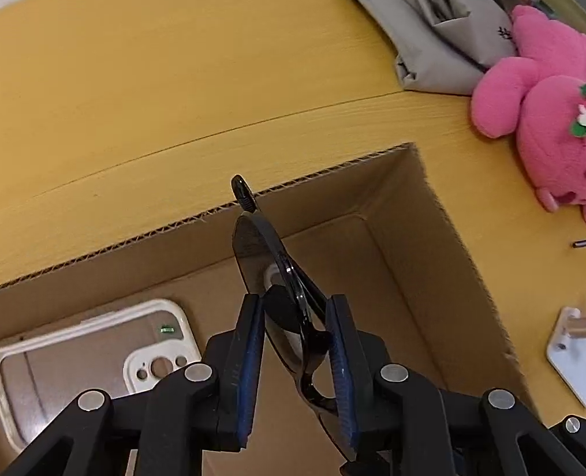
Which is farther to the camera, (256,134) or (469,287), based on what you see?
(256,134)

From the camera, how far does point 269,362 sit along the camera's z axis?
0.698ft

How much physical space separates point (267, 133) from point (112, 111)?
0.468 ft

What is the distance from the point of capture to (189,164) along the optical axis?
0.264 meters

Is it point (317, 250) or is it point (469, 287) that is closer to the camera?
point (469, 287)

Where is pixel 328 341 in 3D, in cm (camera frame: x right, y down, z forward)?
(1.0, 3.1, 10.3)

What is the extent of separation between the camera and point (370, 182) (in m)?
0.221

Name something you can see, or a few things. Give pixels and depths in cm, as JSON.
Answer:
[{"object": "white phone case", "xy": [96, 351], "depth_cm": 18.8}, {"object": "pink plush", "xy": [552, 115], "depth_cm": 25.8}, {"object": "open cardboard box", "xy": [443, 230], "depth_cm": 18.7}, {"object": "dark sunglasses", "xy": [281, 282], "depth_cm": 11.0}, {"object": "yellow desk", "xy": [125, 74], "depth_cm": 29.2}]

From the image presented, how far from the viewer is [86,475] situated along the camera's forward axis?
0.044 meters

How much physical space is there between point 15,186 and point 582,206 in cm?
59.8

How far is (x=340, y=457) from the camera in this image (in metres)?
0.195

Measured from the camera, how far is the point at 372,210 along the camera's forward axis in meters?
0.249

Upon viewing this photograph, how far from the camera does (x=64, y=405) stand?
0.170 m

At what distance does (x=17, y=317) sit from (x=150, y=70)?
0.837 feet

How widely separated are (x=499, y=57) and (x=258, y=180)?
35.7cm

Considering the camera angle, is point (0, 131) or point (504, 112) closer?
point (0, 131)

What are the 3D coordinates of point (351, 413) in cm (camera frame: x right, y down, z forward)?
(1.2, 3.8, 6.9)

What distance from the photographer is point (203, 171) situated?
26.4cm
